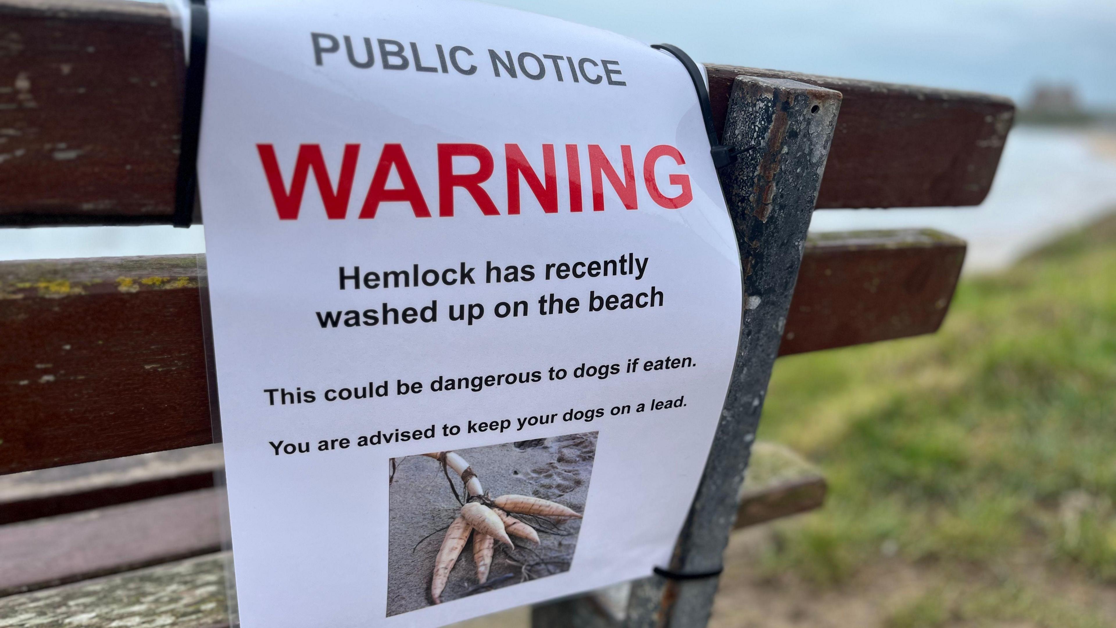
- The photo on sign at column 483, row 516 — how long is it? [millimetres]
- Roughly 93 millimeters.
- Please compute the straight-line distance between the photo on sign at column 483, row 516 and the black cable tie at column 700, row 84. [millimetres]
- Roughly 194 millimeters.
